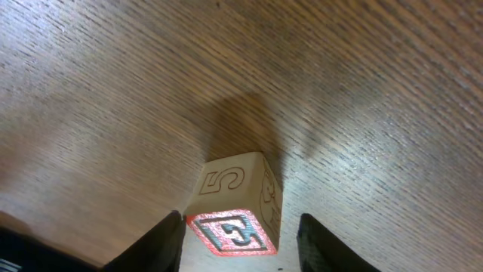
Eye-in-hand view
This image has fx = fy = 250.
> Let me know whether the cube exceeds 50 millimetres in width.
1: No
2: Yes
1
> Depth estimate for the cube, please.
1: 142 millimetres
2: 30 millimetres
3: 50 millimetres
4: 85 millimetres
4
